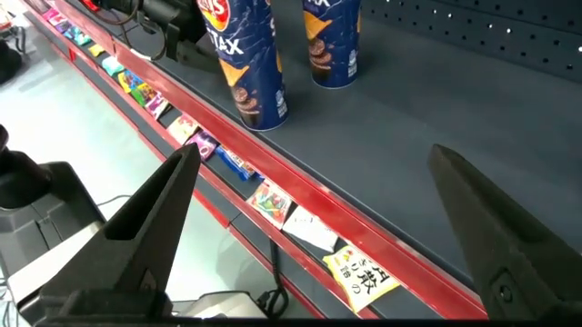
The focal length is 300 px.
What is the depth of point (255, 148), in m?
0.377
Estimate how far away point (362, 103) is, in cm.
38.0
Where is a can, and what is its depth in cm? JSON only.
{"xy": [239, 18], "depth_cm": 25.4}
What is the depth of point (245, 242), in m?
1.198
